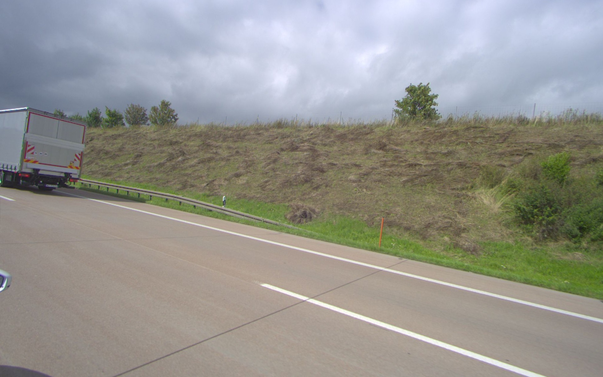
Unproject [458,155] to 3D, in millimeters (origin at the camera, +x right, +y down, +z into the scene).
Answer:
(10202, -2589, 20364)

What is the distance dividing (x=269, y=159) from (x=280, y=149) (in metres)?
1.81

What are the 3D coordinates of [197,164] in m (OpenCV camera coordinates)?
(-9.90, -2.94, 29.19)

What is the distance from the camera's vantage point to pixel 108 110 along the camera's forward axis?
59.5 meters

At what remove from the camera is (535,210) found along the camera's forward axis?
12854 millimetres

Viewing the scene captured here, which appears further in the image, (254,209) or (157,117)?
(157,117)

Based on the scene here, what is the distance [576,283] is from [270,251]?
33.6ft

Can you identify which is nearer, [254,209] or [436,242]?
[436,242]

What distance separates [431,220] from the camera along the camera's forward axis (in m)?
15.3

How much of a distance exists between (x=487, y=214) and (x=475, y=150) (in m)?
7.14

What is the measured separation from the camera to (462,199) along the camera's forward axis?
16353mm

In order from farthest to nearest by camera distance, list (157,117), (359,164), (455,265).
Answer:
1. (157,117)
2. (359,164)
3. (455,265)

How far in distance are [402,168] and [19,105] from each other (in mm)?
20232

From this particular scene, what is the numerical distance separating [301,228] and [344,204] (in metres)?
3.57

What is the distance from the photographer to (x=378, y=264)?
8.49 meters

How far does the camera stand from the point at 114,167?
33386 mm

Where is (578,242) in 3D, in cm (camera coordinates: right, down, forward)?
(1082, 171, 1216)

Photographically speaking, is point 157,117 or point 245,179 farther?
point 157,117

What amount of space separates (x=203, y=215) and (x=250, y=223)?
3156 millimetres

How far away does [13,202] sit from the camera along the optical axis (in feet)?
37.0

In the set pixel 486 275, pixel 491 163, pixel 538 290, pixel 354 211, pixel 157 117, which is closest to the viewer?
pixel 538 290

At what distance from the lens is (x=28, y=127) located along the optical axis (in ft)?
47.5

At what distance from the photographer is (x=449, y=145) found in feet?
72.0
